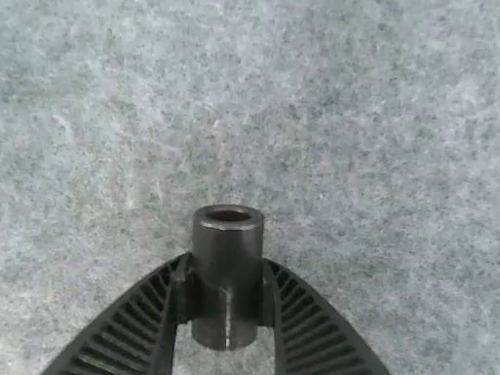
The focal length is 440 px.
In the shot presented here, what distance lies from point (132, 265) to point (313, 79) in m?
0.084

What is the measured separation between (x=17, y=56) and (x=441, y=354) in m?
0.167

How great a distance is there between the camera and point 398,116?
0.142m

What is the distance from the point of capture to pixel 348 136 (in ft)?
0.466

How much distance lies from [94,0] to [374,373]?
139mm

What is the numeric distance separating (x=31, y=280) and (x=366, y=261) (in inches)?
4.26

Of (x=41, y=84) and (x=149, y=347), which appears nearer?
(x=149, y=347)

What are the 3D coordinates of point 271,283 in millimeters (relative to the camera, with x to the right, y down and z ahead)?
(6, 25, 116)

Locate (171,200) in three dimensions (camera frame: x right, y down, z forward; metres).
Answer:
(-0.025, 0.004, 0.143)

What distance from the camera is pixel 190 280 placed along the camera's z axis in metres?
0.118

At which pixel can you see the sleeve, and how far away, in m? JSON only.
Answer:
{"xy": [227, 242], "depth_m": 0.114}

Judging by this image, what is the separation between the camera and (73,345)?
0.089 m

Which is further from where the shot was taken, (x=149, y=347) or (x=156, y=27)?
(x=156, y=27)

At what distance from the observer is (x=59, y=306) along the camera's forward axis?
0.465ft

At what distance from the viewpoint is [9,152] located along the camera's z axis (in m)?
0.146

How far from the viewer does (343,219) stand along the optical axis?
14.0 cm

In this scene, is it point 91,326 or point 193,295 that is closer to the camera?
point 91,326

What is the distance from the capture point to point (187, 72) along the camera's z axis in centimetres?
14.5
